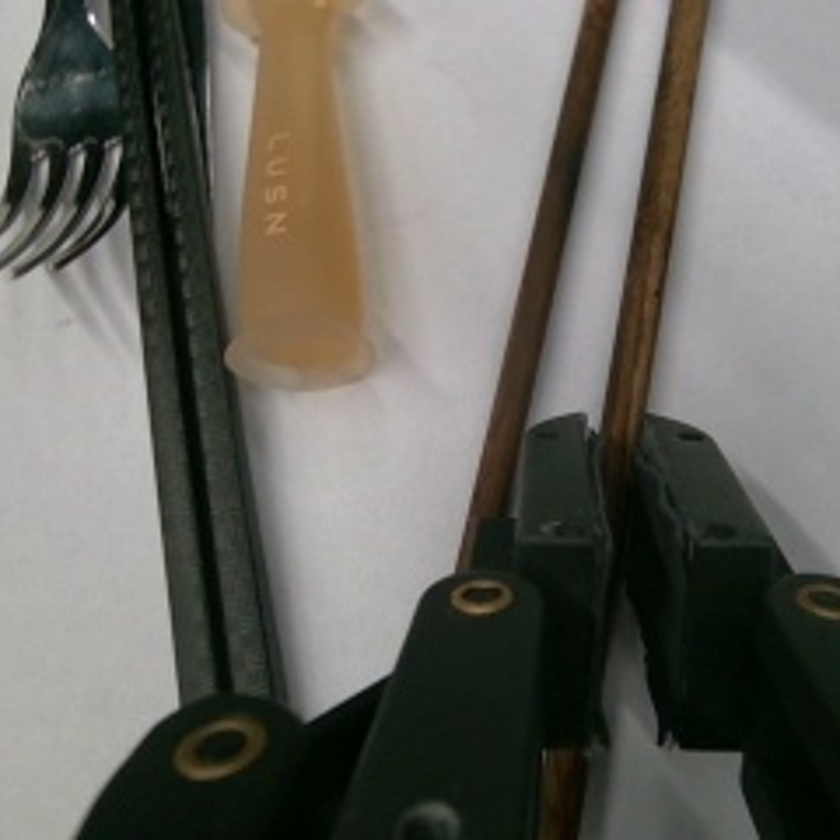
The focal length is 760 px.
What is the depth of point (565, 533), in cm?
7.0
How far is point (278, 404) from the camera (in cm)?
11.9
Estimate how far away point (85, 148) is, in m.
0.13
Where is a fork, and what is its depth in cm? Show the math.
Pixel: (64, 183)
Edge pixels: (5, 269), (111, 52)
Apparent size = √((111 − 5)² + (269 − 52)²) = 242 px
Actual size ≈ 4.5 cm
Depth = focal length × actual size ÷ apparent size = 760 × 4.5 ÷ 242 = 14.1 cm
